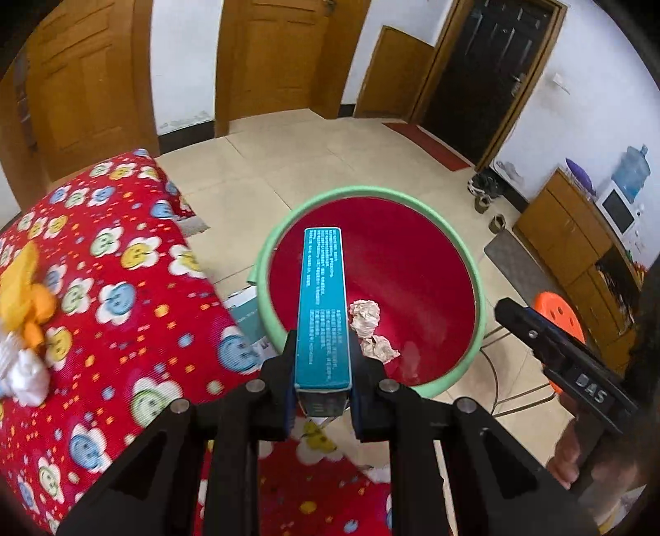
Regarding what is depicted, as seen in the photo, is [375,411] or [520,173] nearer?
[375,411]

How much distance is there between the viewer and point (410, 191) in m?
1.336

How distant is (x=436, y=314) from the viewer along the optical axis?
1.054ft

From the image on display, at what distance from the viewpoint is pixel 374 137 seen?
1683mm

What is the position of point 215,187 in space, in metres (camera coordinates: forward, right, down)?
(1.035, -0.507, -0.391)

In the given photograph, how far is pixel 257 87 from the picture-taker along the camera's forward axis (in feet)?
4.435

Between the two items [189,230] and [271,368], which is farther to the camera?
[189,230]

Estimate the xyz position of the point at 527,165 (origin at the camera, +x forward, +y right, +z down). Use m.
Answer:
(1.439, 1.630, -0.880)

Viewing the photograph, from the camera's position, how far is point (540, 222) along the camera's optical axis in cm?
118.6

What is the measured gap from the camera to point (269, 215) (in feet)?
3.284

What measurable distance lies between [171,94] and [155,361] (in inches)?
55.33

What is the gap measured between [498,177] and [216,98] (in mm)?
2195

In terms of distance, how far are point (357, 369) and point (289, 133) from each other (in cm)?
168.2

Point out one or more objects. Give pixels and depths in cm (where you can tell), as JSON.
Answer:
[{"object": "cabinet", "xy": [569, 231]}, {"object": "long teal box", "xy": [323, 305], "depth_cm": 10.2}, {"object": "red flowered cloth", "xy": [116, 297], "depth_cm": 14.3}]

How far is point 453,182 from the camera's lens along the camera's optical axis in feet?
5.170

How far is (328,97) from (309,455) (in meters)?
2.068

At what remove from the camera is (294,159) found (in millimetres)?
1274

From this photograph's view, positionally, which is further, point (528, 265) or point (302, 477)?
point (528, 265)
